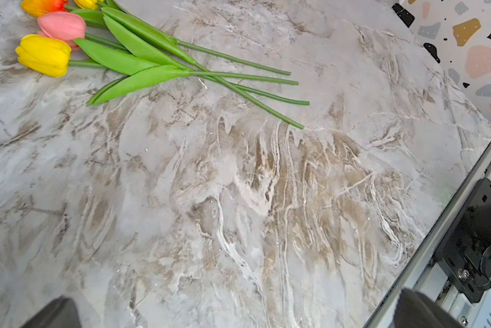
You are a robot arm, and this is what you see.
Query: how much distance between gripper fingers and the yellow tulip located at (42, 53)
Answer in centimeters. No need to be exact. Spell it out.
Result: thirty centimetres
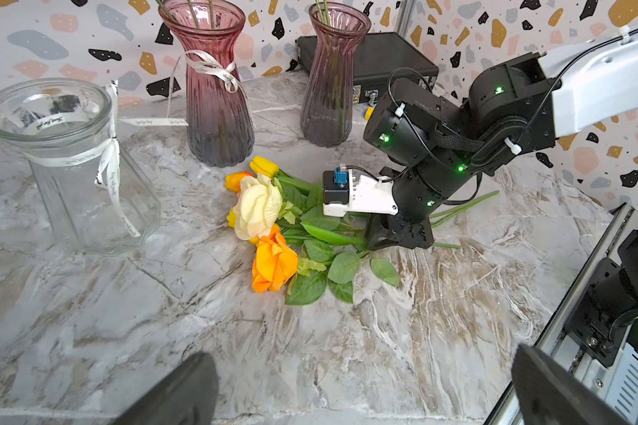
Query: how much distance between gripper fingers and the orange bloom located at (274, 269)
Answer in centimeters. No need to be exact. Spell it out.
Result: thirty-one centimetres
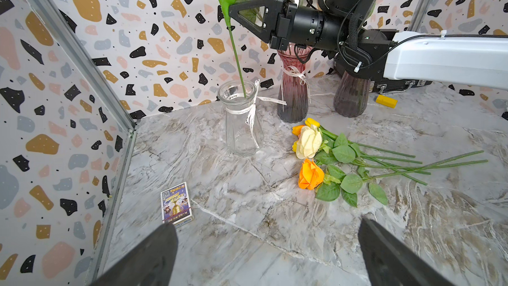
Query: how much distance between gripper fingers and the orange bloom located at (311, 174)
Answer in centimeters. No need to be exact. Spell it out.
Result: thirty-six centimetres
